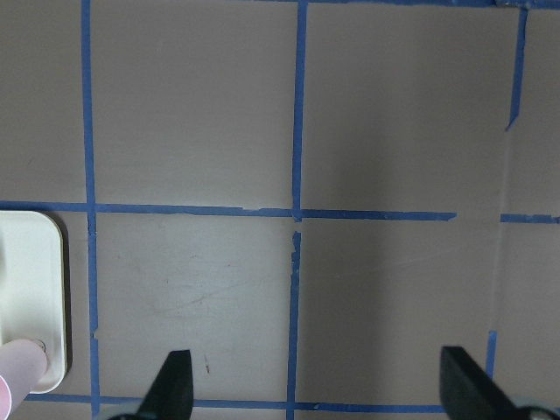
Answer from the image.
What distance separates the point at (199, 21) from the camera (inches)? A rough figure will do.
I'd say 18 in.
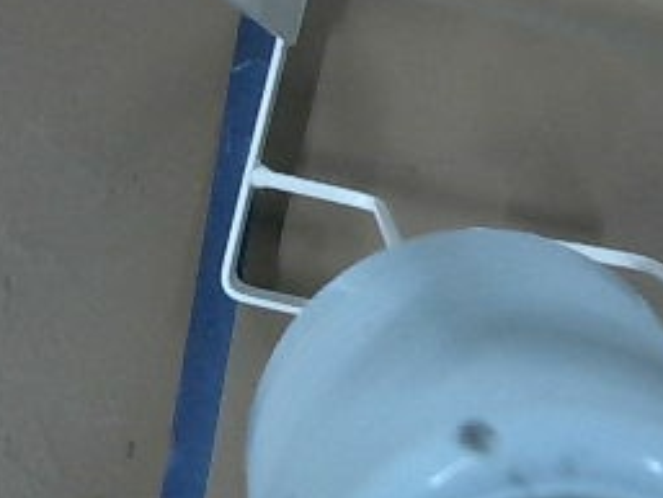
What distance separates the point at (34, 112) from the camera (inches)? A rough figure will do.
I'd say 11 in.
